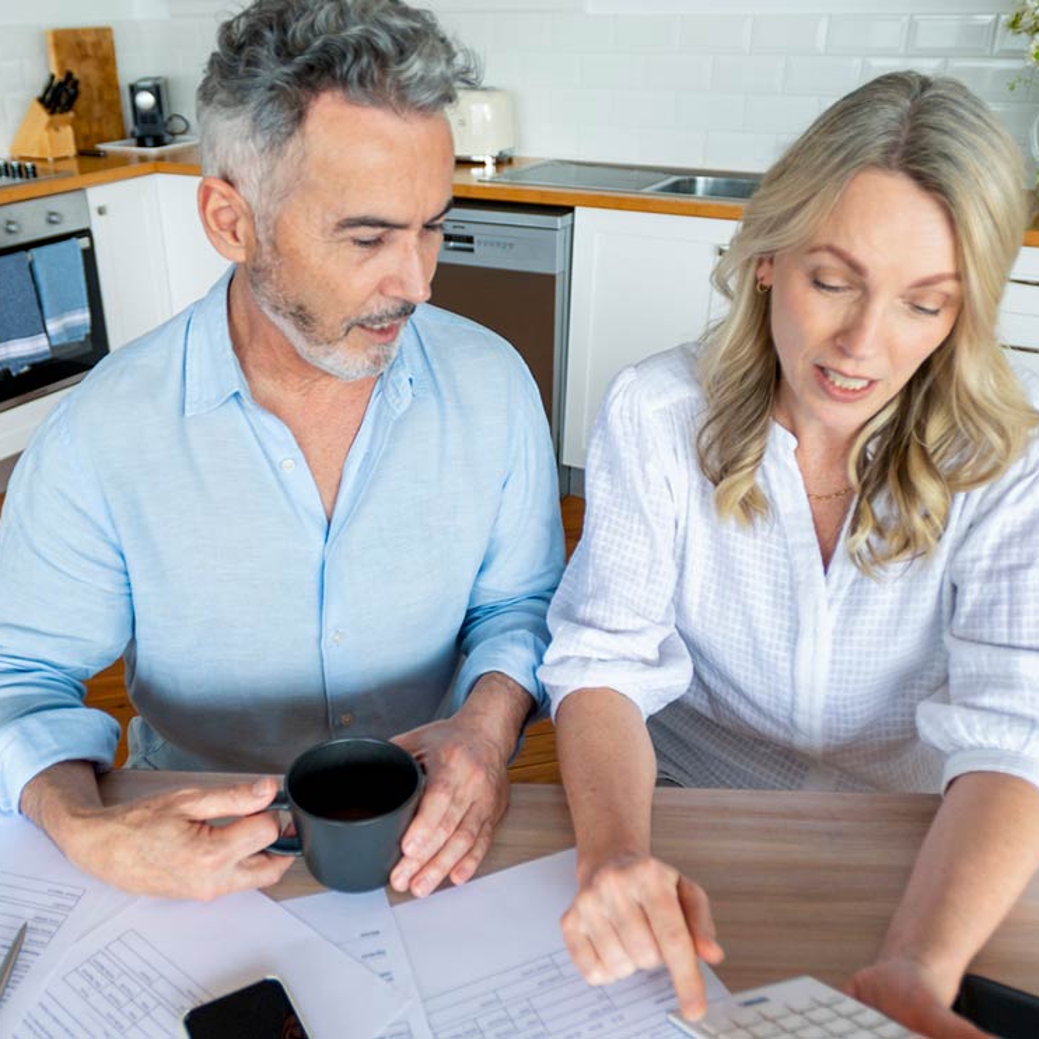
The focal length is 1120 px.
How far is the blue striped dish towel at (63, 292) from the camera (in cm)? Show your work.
Edges: (53, 243), (76, 343)
Physical span: about 31.5 cm
Span in pixels = sqrt((76 - 53)^2 + (343 - 243)^2) = 103 px
Distance = focal length * physical span / span in pixels = 1120 * 31.5 / 103 = 342.5 cm
